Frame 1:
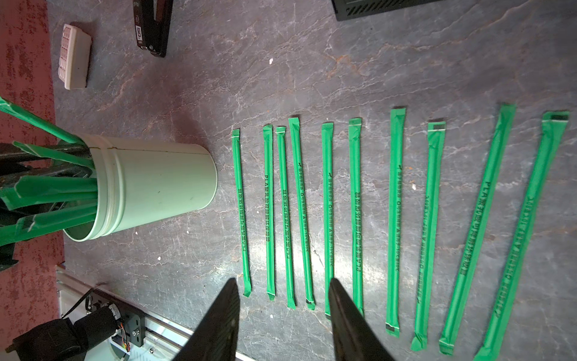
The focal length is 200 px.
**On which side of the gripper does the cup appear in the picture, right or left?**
Left

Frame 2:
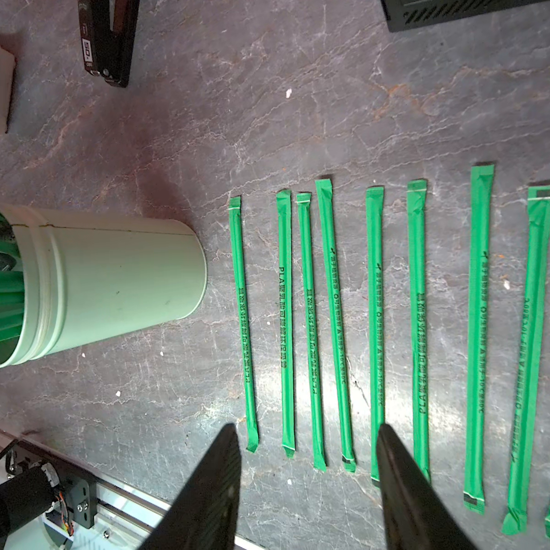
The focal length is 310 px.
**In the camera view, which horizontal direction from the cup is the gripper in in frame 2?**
Right

